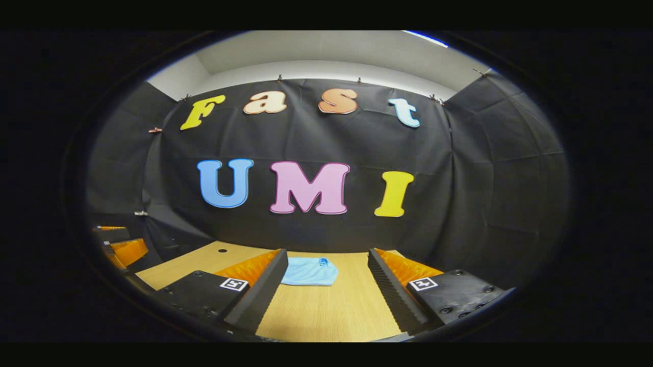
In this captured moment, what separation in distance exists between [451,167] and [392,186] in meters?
0.495

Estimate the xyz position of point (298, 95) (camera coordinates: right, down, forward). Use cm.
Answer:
(-14.4, -58.7, 60.9)

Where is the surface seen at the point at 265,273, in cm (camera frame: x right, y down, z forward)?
(-4.5, 6.5, 9.2)

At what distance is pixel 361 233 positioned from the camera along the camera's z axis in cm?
78.3

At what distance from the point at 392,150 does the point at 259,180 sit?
66.8 cm

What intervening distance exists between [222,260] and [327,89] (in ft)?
3.774

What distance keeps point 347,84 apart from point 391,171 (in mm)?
593

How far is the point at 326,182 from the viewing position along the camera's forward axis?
2.287ft

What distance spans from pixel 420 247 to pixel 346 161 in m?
0.774

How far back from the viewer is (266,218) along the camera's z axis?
2.368 feet

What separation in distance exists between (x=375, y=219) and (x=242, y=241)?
75.2cm

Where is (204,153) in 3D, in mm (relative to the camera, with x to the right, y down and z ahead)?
(-653, -255, 576)

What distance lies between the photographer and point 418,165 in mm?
716

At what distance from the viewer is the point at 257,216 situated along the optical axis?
2.346 ft

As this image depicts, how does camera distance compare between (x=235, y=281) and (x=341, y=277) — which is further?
(x=341, y=277)

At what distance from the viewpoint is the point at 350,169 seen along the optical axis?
696mm

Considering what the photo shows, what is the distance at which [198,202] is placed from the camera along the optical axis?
24.82 inches

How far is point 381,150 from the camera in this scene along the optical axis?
684 mm

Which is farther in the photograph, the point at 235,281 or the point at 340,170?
the point at 340,170

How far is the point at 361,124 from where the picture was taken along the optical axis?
0.648 m
